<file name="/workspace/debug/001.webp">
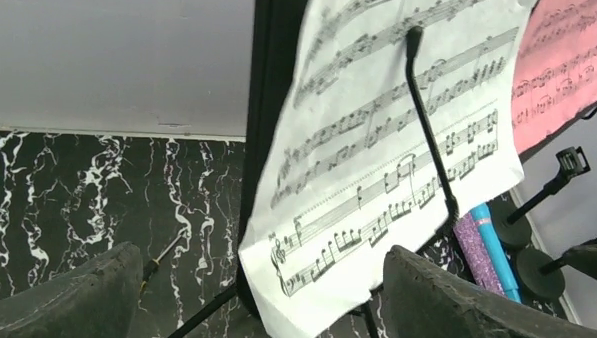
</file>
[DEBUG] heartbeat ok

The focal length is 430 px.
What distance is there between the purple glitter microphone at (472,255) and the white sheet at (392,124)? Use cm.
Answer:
Approx. 69.1cm
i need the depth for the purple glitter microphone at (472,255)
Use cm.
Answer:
Approx. 81.8cm
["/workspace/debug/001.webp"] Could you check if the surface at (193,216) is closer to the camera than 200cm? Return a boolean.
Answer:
True
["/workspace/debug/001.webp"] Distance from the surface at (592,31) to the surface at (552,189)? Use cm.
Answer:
Approx. 52.4cm
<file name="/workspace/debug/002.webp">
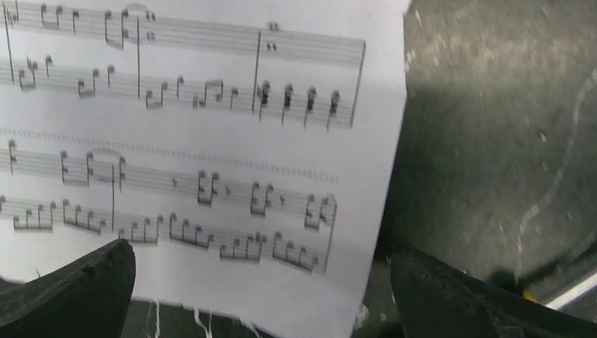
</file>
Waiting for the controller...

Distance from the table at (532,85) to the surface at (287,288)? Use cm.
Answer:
Approx. 10.8cm
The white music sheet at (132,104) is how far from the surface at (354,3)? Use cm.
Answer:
Approx. 8.0cm
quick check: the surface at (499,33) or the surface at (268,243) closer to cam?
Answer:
The surface at (499,33)
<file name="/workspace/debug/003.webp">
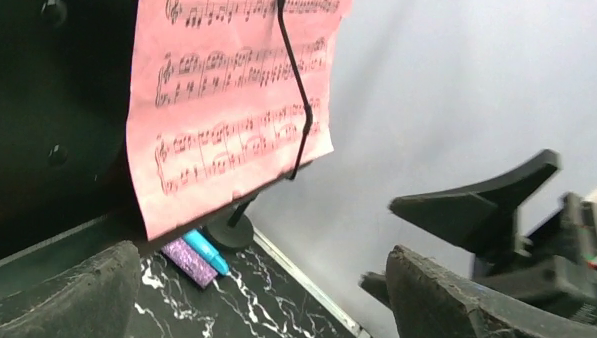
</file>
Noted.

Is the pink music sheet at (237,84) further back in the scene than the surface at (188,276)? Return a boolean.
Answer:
False
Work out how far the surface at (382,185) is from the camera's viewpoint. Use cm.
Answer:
Approx. 77.9cm
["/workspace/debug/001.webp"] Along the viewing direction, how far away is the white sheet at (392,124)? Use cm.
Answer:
Approx. 21.2cm
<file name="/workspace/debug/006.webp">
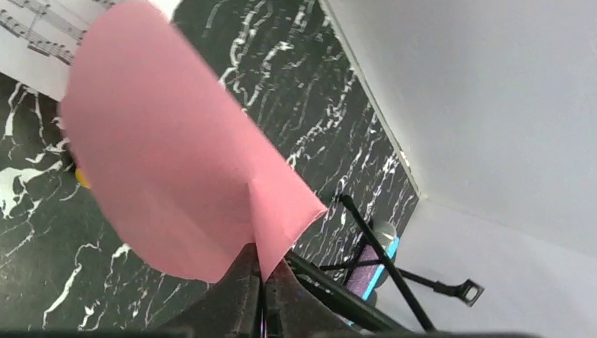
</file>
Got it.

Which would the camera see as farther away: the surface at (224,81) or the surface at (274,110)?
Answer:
The surface at (274,110)
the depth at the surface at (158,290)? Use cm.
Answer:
Approx. 45.6cm
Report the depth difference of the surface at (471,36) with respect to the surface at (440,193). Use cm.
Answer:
Approx. -50.2cm
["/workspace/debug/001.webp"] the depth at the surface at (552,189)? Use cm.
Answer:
Approx. 80.6cm
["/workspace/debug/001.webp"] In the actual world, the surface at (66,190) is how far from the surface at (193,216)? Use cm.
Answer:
Approx. 21.2cm
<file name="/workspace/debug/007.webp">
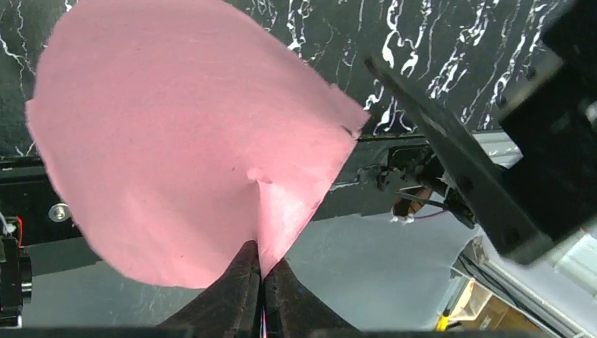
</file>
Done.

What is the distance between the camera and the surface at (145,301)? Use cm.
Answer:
Approx. 51.3cm
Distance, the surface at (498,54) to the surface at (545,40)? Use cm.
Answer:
Approx. 46.2cm
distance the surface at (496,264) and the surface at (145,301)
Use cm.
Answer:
Approx. 73.4cm
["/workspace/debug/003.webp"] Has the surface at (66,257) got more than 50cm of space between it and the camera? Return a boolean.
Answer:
False
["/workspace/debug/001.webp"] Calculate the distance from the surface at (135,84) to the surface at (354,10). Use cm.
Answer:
Approx. 65.7cm
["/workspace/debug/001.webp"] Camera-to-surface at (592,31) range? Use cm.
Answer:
Approx. 35.8cm
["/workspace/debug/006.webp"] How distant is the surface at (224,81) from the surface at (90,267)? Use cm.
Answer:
Approx. 22.5cm
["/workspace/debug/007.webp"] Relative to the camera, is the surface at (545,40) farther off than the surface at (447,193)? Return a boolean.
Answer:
False
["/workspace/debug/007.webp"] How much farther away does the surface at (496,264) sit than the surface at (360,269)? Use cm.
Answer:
Approx. 17.8cm
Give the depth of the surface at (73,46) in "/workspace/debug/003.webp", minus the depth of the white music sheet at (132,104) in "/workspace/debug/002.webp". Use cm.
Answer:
2.8cm
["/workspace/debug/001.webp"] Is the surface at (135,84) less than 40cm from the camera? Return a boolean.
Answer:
False
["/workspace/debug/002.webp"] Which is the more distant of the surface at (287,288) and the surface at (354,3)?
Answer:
The surface at (287,288)
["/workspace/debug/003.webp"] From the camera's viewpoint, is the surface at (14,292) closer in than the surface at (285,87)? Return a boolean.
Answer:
True
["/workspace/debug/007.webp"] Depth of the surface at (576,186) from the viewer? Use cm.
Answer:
Approx. 20.3cm
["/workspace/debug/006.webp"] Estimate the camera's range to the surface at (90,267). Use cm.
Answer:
Approx. 37.9cm
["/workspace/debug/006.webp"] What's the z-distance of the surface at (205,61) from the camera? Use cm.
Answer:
Approx. 42.2cm
